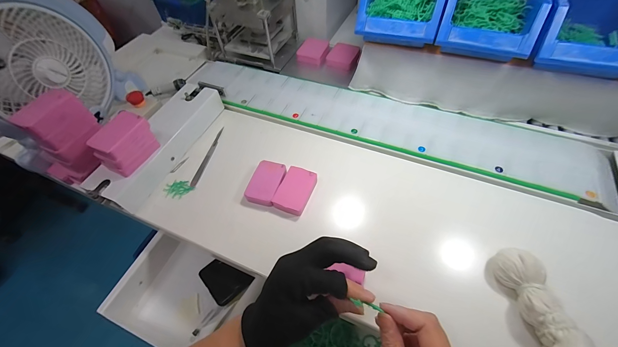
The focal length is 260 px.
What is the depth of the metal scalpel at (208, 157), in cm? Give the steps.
Edges: (223, 128), (191, 187)
Physical span ≈ 11.8 cm
Apparent span = √((223 - 191)² + (187 - 128)²) = 67 px
Distance = focal length · physical span / apparent span = 260 · 11.8 / 67 = 45.8 cm
